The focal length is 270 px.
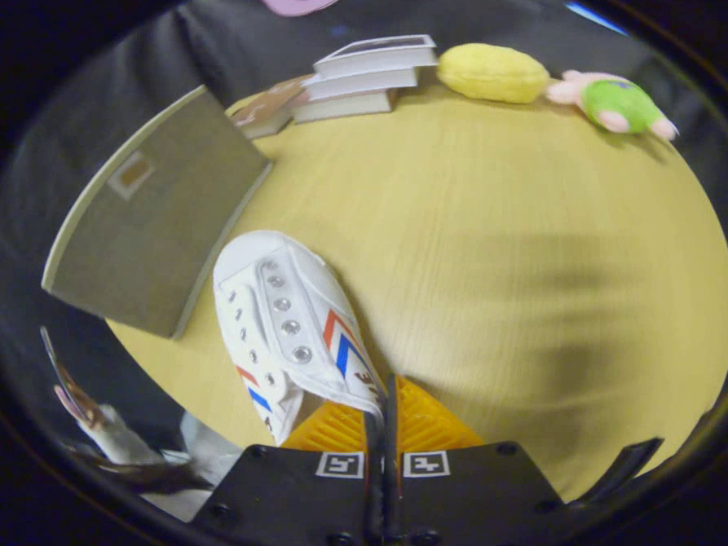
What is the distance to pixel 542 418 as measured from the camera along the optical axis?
123 millimetres

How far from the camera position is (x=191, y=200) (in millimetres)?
234

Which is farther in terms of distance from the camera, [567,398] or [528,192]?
[528,192]

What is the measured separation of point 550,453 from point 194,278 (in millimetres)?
382

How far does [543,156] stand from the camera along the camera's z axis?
219mm

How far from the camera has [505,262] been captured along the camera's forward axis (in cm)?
18.2

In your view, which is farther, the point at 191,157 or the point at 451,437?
the point at 191,157

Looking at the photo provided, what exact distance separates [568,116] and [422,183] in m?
0.306

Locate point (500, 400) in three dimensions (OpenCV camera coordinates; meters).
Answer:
(0.087, 0.096, 0.139)

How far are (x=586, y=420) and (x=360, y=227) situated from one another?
0.861 ft

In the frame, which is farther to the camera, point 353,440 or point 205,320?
point 205,320

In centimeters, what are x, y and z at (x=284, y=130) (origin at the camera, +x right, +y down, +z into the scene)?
(-14.0, -27.9, 38.4)

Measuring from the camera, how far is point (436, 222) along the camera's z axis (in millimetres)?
215

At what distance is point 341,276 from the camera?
21.6cm

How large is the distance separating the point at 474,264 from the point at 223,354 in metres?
0.235

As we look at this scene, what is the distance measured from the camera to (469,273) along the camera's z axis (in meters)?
0.187

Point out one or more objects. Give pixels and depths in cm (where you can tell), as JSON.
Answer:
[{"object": "white shoe", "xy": [288, 319], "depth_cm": 13.4}, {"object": "tabletop", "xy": [509, 244], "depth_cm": 18.7}, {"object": "storage box", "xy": [158, 220]}]

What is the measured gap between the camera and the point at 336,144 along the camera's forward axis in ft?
1.030
